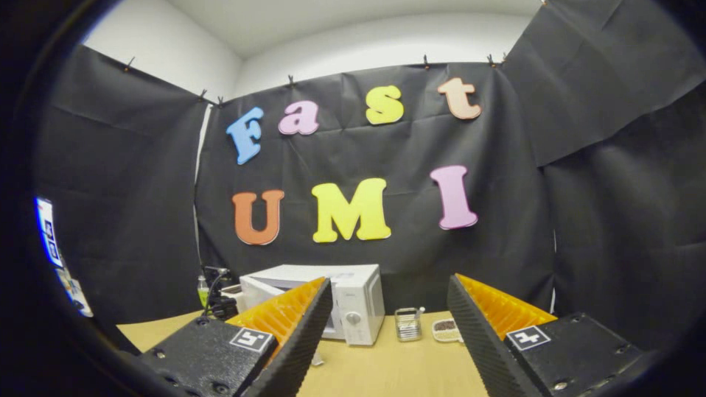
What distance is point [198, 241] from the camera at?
1126 mm
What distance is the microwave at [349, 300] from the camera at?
570 mm
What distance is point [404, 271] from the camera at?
919 mm
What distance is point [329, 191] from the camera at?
1068 mm
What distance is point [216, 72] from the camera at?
1704 mm
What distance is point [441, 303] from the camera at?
864 mm
